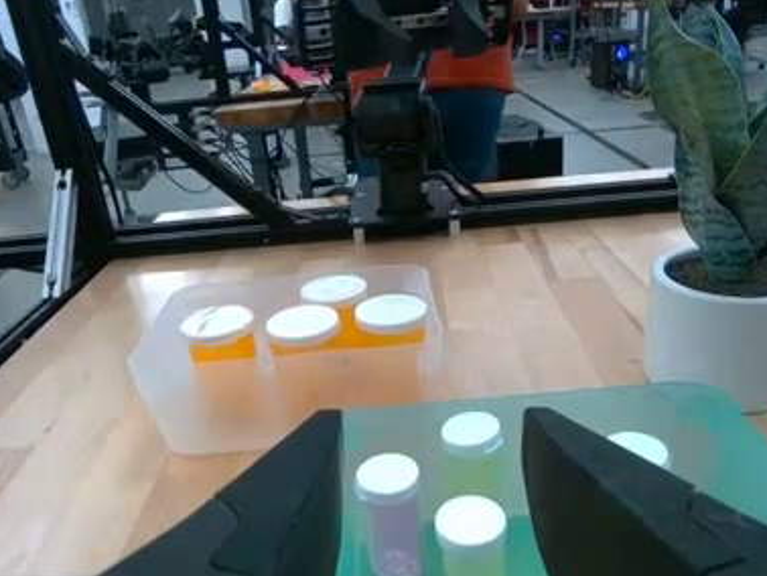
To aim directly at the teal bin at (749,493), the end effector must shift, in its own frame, down.
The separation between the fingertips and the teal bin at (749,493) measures 195mm.
